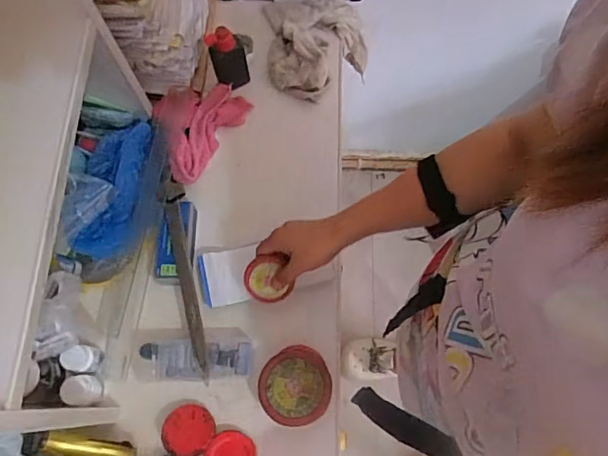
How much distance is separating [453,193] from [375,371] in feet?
2.87

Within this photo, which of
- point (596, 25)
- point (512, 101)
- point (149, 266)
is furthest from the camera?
point (512, 101)

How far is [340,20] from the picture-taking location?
805 millimetres

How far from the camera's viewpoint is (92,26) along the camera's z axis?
0.53 meters

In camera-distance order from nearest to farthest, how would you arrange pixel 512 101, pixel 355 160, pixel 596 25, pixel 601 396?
pixel 601 396 → pixel 596 25 → pixel 512 101 → pixel 355 160

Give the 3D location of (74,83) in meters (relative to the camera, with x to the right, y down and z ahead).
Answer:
(-0.259, -0.163, 0.556)

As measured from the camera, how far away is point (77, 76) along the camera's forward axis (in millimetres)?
554

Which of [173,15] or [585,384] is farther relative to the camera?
[173,15]

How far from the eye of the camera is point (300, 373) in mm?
604

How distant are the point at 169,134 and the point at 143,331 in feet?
0.91

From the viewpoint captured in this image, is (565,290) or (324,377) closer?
(565,290)

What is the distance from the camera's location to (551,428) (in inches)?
10.32

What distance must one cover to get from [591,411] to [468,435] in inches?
7.52

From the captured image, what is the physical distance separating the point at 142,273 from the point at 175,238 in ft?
0.21

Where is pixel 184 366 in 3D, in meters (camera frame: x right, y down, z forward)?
(-0.149, 0.173, 0.616)

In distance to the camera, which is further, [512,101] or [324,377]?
[512,101]

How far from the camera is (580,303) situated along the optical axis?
25.1cm

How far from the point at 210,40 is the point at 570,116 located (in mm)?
501

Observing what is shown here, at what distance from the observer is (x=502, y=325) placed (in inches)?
12.66

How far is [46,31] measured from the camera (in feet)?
1.67

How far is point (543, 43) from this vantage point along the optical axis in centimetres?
100.6

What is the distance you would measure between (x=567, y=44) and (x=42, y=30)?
1.592ft

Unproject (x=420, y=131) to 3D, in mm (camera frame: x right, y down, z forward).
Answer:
(295, -244, 1248)
